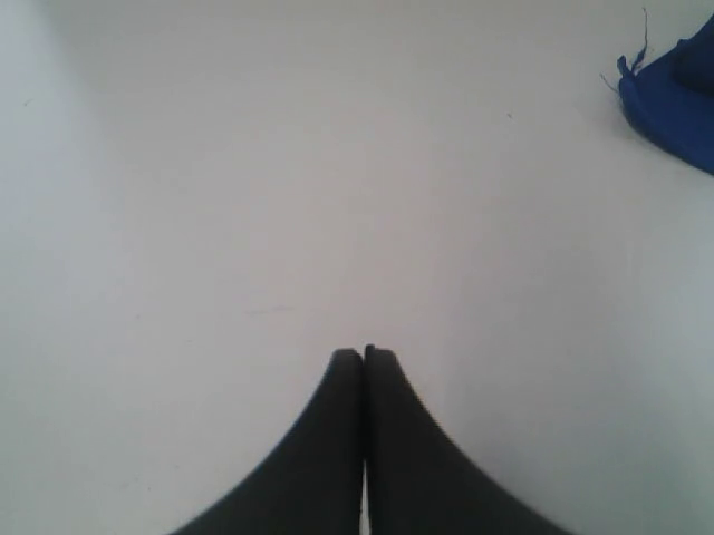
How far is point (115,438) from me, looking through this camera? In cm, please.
~23.3 cm
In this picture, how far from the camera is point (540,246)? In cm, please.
~30.3 cm
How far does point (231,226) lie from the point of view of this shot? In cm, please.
~32.1 cm
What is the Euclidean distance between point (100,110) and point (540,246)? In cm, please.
~33.0 cm
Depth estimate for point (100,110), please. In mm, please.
~416 mm
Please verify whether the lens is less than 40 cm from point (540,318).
Yes
